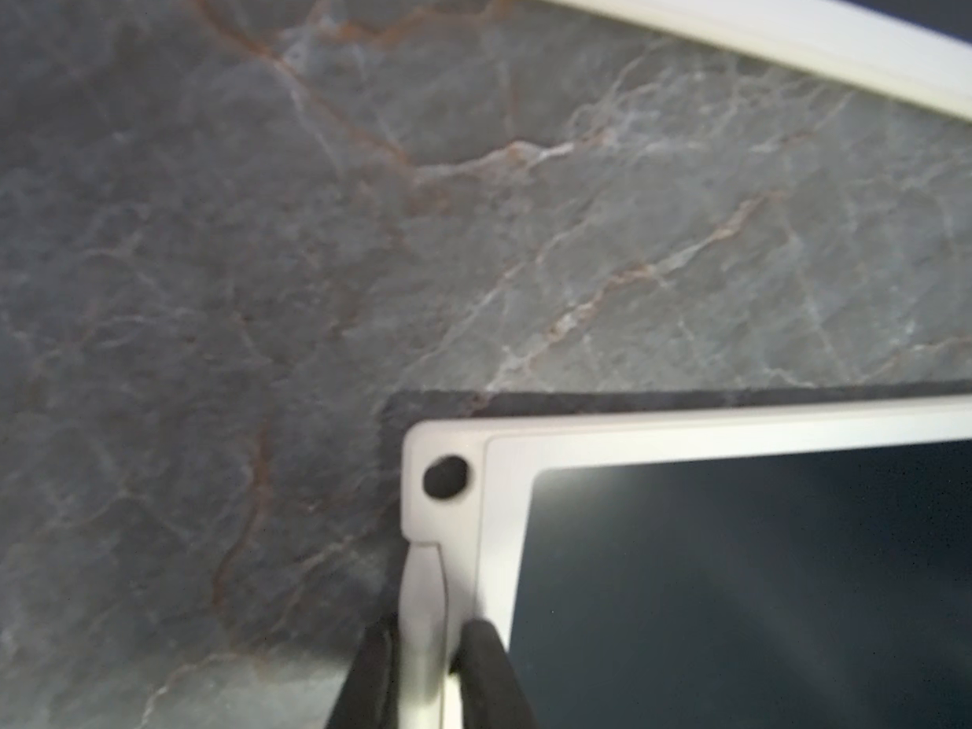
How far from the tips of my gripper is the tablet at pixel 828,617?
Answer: 0.085 meters away.
